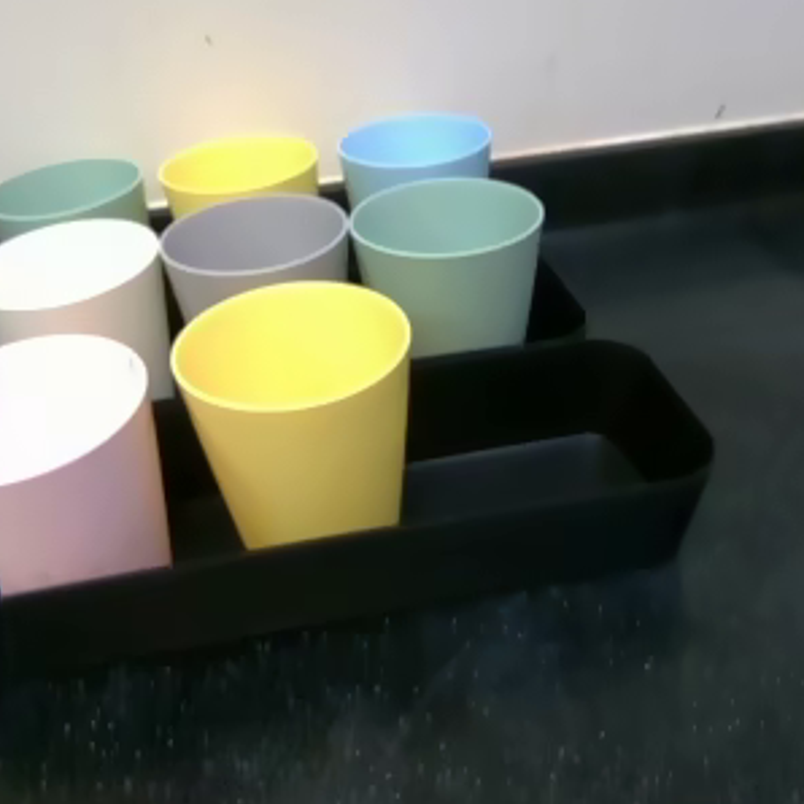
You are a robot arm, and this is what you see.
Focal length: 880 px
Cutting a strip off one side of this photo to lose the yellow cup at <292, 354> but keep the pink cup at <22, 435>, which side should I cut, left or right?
Right.
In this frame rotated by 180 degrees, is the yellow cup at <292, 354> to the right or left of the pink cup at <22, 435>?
Left.
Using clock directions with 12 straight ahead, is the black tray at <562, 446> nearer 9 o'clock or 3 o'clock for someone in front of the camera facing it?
9 o'clock.
